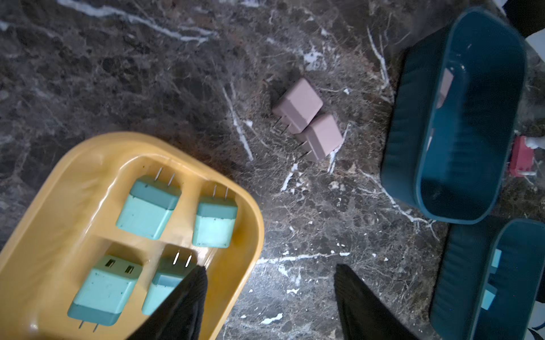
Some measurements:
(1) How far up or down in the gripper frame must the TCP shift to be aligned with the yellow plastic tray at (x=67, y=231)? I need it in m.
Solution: 0.041 down
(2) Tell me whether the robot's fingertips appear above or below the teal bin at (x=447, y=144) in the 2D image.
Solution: below
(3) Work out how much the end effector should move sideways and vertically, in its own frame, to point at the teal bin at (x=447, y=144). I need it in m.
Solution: 0.296 right, then 0.024 down
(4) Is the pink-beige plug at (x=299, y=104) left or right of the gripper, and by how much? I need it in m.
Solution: 0.034 right
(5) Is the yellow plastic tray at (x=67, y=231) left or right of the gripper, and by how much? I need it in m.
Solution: 0.185 left
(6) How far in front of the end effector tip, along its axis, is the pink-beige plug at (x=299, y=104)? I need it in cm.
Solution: 15.6
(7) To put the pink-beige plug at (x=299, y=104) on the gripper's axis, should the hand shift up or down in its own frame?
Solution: up
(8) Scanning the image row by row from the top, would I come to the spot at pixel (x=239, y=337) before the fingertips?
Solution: no
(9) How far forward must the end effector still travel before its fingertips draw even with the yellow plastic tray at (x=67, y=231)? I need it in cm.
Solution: 6.8
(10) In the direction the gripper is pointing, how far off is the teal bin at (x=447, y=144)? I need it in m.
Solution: 0.235
